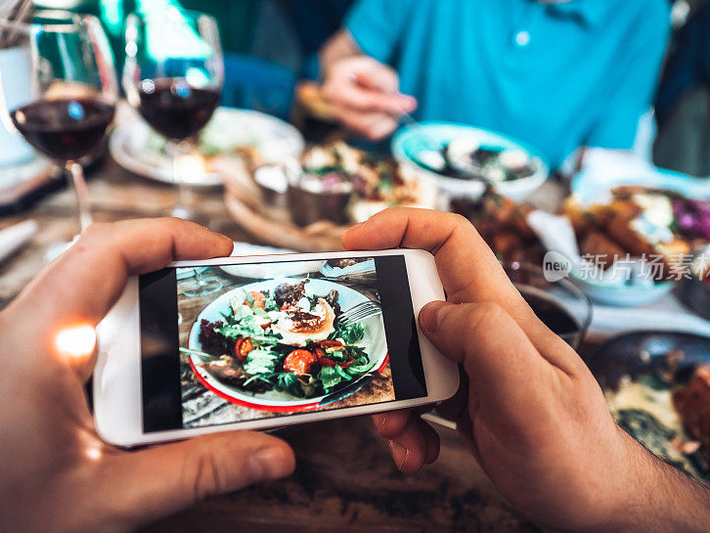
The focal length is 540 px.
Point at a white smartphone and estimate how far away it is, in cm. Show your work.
Pixel: (266, 343)
Opposite edges: (96, 370), (442, 296)
Span in pixels = √((442 - 96)² + (370 - 296)²) = 354 px
Physical span ≈ 15.1 cm
Distance = focal length · physical span / span in pixels = 540 · 15.1 / 354 = 23.0 cm
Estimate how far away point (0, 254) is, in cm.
34.1
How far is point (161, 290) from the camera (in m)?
0.230
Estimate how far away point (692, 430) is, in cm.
30.7
